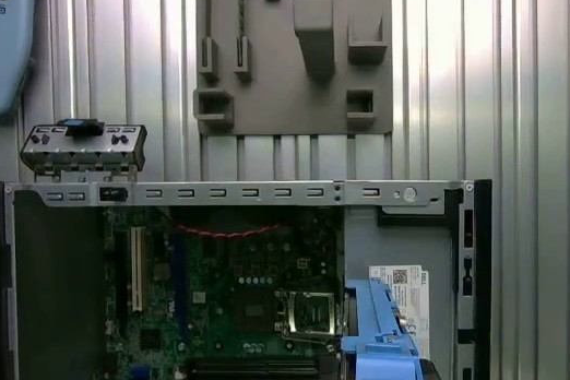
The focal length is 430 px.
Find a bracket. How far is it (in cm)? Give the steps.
Pixel: (83, 149)
Endpoints: (22, 149), (143, 149)
Size in pixels = 143 - 22 = 121 px
Real size ~ 9.1 cm
Depth = focal length * real size / size in pixels = 430 * 9.1 / 121 = 32.3 cm
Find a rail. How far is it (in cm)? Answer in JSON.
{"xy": [379, 347], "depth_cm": 14.3}
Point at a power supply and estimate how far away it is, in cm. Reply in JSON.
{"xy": [408, 292], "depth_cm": 31.0}
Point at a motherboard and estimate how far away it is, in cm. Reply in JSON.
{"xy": [239, 292], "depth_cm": 45.0}
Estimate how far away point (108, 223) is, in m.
0.448
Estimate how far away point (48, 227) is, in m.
0.344
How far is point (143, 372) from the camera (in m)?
0.447
